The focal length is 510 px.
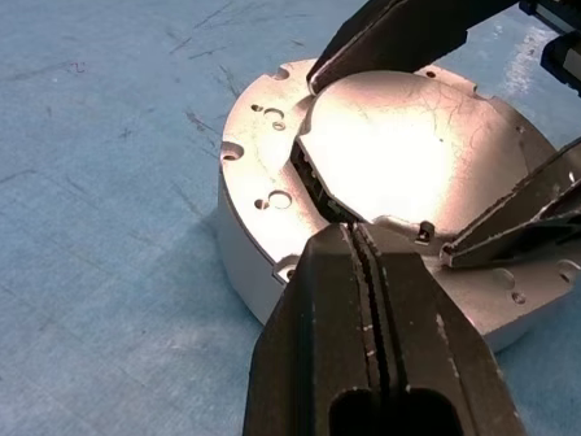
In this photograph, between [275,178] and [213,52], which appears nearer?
[275,178]

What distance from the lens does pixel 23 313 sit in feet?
0.39

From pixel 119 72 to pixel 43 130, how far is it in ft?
0.14

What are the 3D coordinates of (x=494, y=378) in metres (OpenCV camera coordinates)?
(0.025, 0.020, 0.063)

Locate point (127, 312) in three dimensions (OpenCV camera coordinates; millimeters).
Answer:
(-38, 22, 122)

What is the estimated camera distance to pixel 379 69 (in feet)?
0.47

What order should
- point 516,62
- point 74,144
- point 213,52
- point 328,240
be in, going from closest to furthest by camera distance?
point 328,240, point 74,144, point 213,52, point 516,62

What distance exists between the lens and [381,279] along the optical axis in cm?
7.6

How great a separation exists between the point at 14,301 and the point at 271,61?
0.14 m

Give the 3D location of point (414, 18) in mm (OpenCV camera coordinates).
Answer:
(34, -55, 137)

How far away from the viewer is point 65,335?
11.6 cm

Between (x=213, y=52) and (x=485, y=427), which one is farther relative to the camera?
(x=213, y=52)

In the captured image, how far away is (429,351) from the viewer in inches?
2.52

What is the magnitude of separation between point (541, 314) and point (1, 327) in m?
0.12

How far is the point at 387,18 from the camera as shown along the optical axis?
13.3cm

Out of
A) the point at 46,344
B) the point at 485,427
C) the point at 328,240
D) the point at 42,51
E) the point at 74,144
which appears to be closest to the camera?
the point at 485,427

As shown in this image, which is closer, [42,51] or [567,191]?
[567,191]

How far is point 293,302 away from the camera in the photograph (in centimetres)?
7.6

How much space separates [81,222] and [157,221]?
0.79 inches

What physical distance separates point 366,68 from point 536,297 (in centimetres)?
7.5

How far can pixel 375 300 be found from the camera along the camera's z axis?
0.238ft

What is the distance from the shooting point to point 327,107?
0.428 ft

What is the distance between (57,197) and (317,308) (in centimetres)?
10.4
